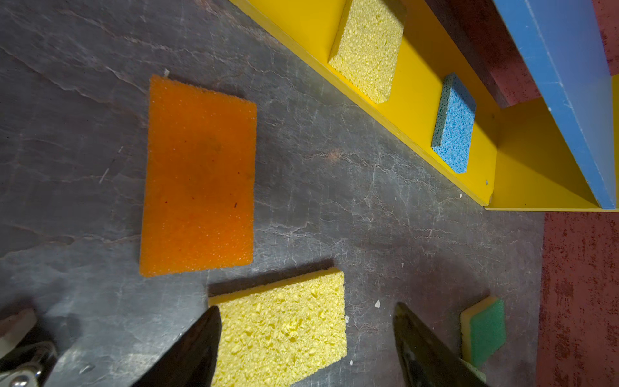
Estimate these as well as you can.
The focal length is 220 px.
* **max dimension of the orange sponge at (x=201, y=170):** 4.5 inches
* **sensor-to-blue sponge at (x=456, y=108) distance:** 12.6 inches
* **the orange sponge at (x=201, y=170) distance from the blue sponge at (x=456, y=108):** 13.9 inches
* **the yellow-backed green sponge at (x=482, y=319) depth from viewpoint:** 13.7 inches
* **farther from viewpoint the orange sponge at (x=201, y=170) vs the yellow sponge at (x=282, y=320):** The yellow sponge
